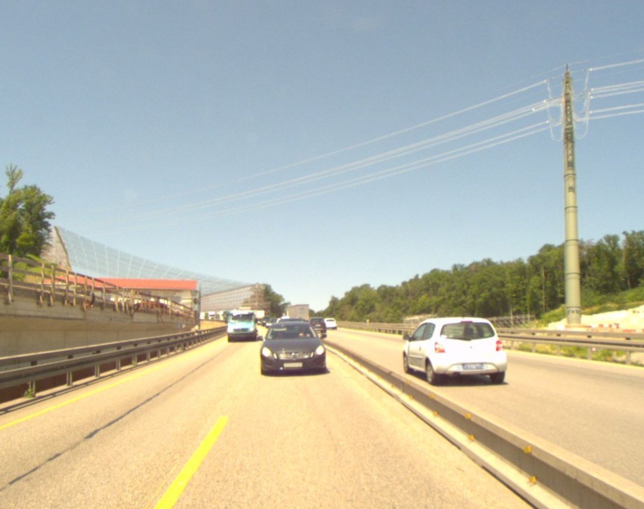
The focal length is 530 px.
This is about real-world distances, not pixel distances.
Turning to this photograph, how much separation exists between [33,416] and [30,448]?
289 centimetres

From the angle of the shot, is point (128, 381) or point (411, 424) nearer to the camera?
point (411, 424)

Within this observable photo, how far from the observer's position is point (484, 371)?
31.6ft

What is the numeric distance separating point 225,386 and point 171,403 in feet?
8.31

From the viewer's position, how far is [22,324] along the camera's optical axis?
2020 centimetres

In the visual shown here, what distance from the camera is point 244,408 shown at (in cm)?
964

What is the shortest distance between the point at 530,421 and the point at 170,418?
19.4ft

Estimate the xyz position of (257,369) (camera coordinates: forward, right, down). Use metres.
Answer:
(16.83, -2.25, 3.82)

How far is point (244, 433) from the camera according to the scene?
7469mm

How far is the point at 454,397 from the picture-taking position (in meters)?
9.73

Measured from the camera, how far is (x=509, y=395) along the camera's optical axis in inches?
416

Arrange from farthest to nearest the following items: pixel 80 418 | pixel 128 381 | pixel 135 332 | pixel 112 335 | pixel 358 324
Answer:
pixel 358 324 → pixel 135 332 → pixel 112 335 → pixel 128 381 → pixel 80 418

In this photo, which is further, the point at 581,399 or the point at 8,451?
the point at 581,399

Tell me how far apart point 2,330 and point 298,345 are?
12.6 meters

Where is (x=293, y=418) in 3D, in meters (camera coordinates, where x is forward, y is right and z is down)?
(8.65, -0.55, 2.80)

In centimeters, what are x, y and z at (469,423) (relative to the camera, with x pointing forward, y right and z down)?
(561, 155, 184)

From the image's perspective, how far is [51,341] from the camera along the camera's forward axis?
24.5m

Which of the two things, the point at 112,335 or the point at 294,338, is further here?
the point at 112,335

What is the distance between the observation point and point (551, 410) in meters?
8.84

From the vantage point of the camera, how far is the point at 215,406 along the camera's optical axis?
9828mm

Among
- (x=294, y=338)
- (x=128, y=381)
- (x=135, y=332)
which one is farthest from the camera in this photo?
(x=135, y=332)

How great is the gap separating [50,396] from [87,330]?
19.0m

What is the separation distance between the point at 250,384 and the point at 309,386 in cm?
166
